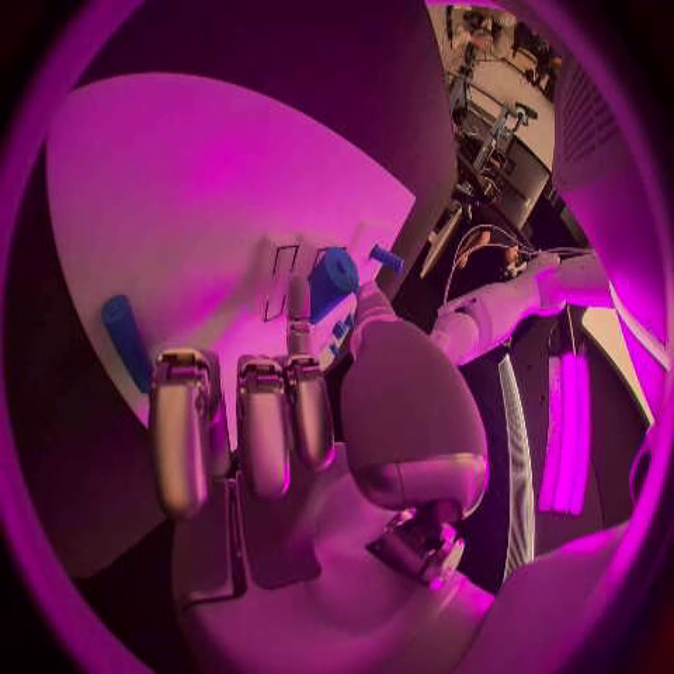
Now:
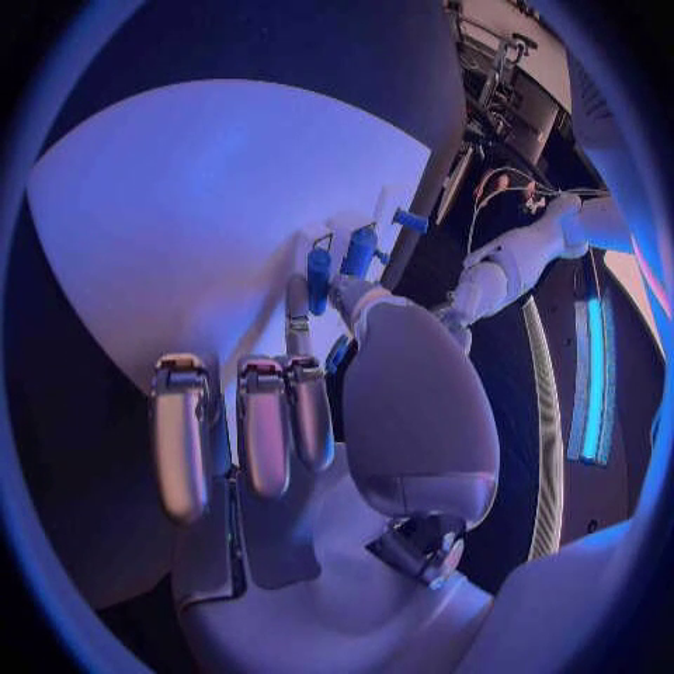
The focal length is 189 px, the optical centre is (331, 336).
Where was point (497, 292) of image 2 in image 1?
[467, 342]
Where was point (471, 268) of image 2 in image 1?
[443, 317]
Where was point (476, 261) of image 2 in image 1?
[450, 311]
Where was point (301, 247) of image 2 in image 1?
[267, 252]
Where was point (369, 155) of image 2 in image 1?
[349, 183]
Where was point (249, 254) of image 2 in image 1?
[216, 243]
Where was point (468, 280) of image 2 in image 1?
[439, 327]
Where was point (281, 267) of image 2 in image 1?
[247, 266]
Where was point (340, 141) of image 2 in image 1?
[319, 161]
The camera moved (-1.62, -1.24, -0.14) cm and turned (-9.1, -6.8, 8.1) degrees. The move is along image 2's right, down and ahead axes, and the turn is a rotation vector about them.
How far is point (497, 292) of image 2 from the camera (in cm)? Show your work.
Match in image 1: (467, 342)
Lens distortion: too large to triangulate
Depth ~ 28.7 cm
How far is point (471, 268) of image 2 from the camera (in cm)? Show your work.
Match in image 1: (443, 317)
Lens distortion: too large to triangulate
Depth ~ 32.5 cm
